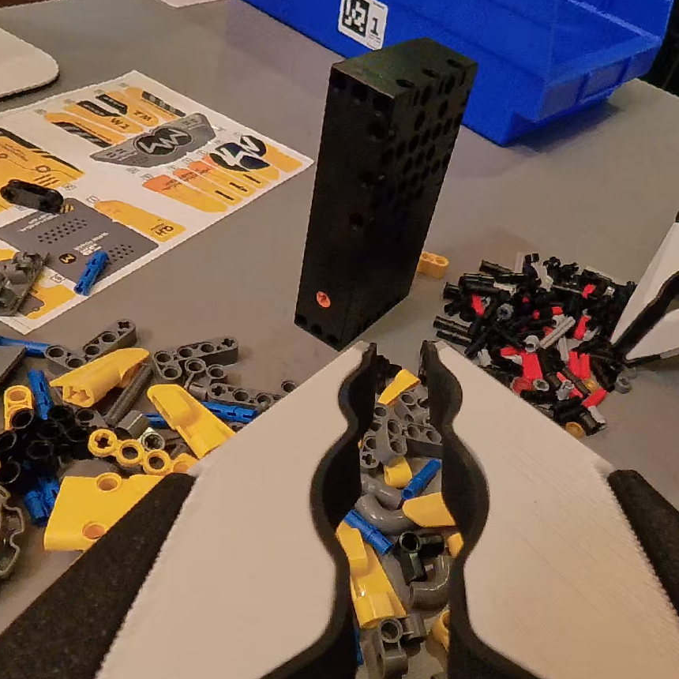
[INFO] lens-to-spot at pixel (199,677) distance: 0.065 metres
[INFO] the spot at pixel (289,253) distance from viewpoint: 0.310 metres
[INFO] the spot at pixel (636,325) distance from viewpoint: 0.285 metres
[INFO] the spot at pixel (120,478) or the spot at pixel (46,200) nearer camera: The spot at pixel (120,478)
[INFO] the spot at pixel (52,8) camera depth: 0.461 metres
[INFO] distance between the spot at pixel (52,8) and the spot at pixel (636,325): 0.416 metres
[INFO] viewer distance to the spot at pixel (94,186): 0.323 metres
